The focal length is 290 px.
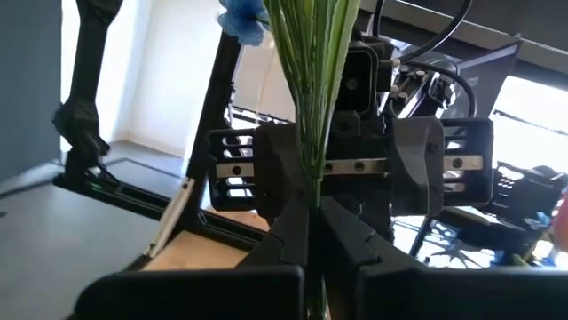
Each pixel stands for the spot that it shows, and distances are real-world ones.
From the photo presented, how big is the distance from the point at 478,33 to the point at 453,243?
2.390 meters

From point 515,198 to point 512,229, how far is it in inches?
10.81

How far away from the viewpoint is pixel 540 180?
2.005 metres

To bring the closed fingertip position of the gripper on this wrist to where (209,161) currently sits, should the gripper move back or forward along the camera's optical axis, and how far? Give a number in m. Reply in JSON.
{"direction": "forward", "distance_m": 0.085}

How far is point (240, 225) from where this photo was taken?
62.6 centimetres

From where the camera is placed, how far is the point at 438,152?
0.539 feet

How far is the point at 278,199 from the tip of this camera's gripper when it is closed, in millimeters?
66

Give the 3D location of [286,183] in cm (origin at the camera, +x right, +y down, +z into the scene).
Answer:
(-0.2, 1.3, 16.7)

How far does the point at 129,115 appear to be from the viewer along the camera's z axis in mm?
3393

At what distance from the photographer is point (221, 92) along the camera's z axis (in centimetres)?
51.8

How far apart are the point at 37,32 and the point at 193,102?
1467 mm

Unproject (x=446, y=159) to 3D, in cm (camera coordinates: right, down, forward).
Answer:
(9.8, -0.1, 17.9)

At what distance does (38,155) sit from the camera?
2273mm

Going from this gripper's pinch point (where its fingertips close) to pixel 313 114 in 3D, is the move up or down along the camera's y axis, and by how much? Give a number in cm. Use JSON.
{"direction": "up", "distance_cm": 3.5}

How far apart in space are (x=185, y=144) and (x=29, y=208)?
171.6 centimetres

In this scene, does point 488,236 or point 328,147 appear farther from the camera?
point 488,236

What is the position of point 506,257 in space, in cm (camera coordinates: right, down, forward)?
(178.6, 79.3, 236.1)

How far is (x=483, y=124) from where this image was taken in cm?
18.0

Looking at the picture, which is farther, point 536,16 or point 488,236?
point 536,16

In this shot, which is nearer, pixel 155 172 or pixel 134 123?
pixel 155 172

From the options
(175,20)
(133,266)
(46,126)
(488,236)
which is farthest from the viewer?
(175,20)

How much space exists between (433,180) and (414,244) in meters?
2.859

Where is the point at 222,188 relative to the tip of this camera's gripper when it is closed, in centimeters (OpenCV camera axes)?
(-5.7, 0.0, 8.7)

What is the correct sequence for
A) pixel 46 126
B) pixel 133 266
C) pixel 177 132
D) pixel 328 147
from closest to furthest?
pixel 328 147 < pixel 133 266 < pixel 46 126 < pixel 177 132

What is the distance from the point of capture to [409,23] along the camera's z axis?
3331 mm

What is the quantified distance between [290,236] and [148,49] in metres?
3.642

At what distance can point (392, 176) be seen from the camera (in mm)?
160
